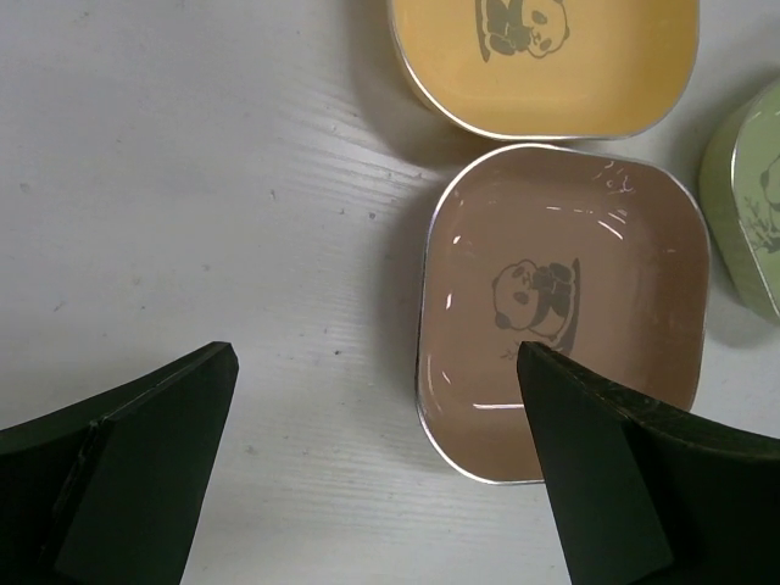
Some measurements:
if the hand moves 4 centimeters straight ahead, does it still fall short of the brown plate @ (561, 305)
yes
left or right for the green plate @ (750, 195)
right
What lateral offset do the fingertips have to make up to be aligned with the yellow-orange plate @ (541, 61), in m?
0.077 meters to the right
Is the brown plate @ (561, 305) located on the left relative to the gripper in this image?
no
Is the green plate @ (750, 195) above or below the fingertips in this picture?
above
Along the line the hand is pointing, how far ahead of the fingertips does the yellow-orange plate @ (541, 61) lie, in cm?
14.8 centimeters
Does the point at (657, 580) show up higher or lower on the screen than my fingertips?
lower
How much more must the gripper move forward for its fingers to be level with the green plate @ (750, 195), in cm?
13.3 centimeters
